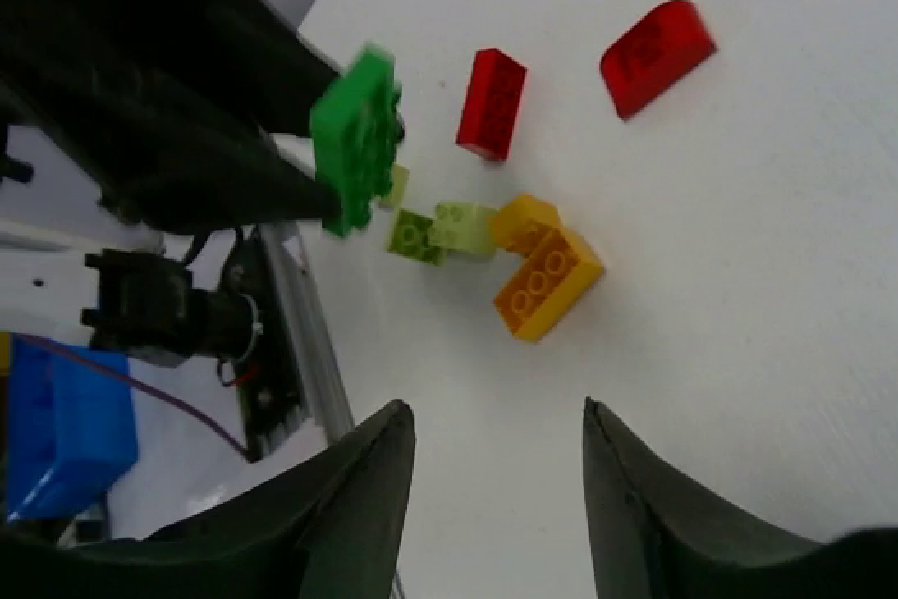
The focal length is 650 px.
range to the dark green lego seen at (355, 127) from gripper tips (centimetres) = 9.8
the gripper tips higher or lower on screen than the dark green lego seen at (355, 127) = lower
